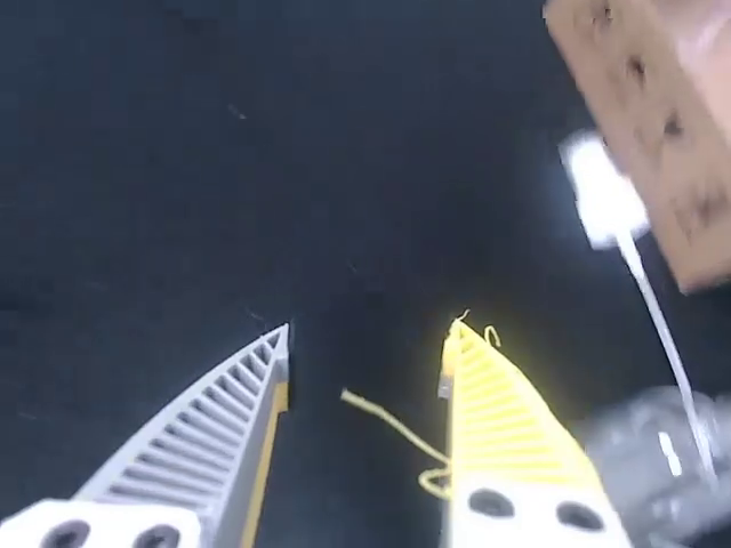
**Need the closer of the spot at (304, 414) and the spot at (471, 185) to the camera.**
That's the spot at (304, 414).

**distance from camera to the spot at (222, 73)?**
245 millimeters, roughly.

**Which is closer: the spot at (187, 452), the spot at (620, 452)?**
I'd say the spot at (187, 452).

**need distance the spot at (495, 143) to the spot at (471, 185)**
Around 27 millimeters.

